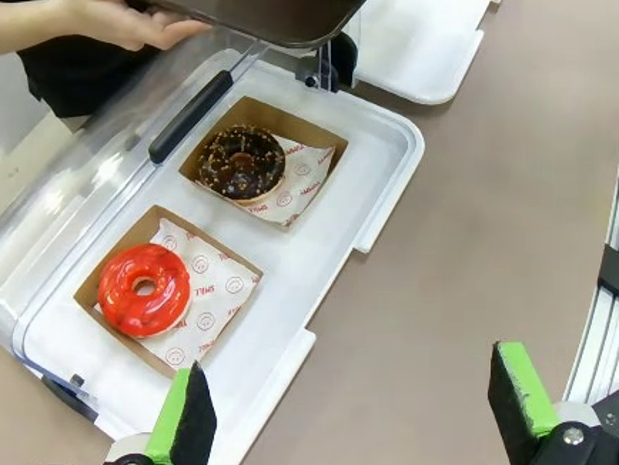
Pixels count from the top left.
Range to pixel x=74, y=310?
471 mm

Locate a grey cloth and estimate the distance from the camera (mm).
can't see any grey cloth

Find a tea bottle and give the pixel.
can't see any tea bottle

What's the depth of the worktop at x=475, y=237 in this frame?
608 mm

